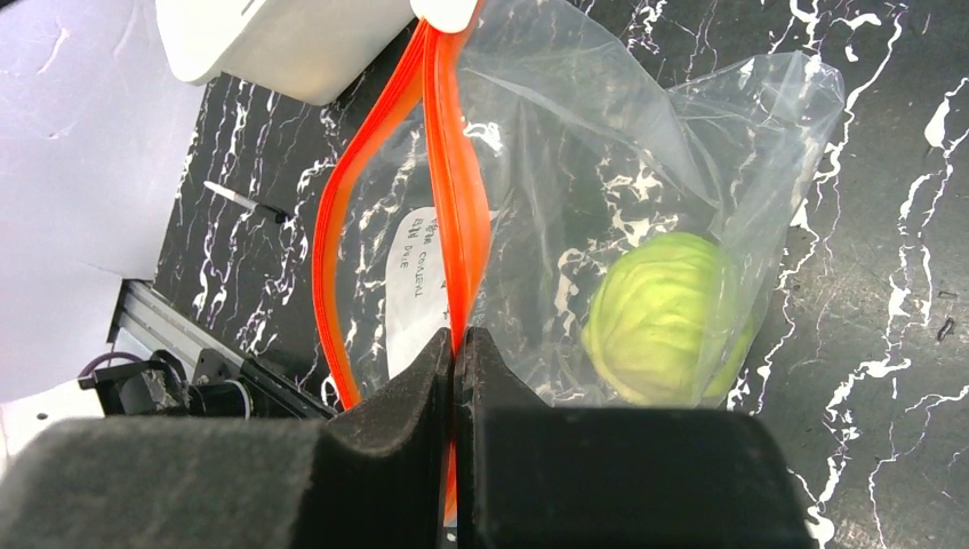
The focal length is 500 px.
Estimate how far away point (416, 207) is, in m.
0.454
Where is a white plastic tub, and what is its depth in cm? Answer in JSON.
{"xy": [297, 46], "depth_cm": 41.7}
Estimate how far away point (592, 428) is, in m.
0.036
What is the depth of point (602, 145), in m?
0.367
